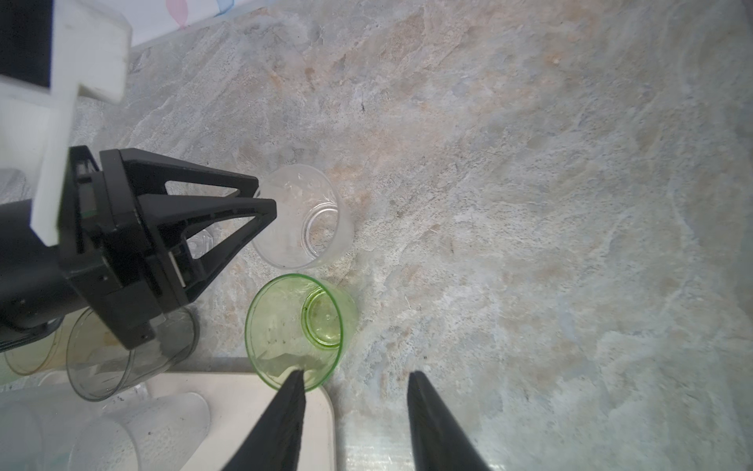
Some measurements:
In the gripper's forward direction, the gap from the tips to the bright green smooth tumbler seen at [302, 319] measures 131 millimeters.
With respect to the fingers, the bright green smooth tumbler seen at [302, 319] is located on the left.
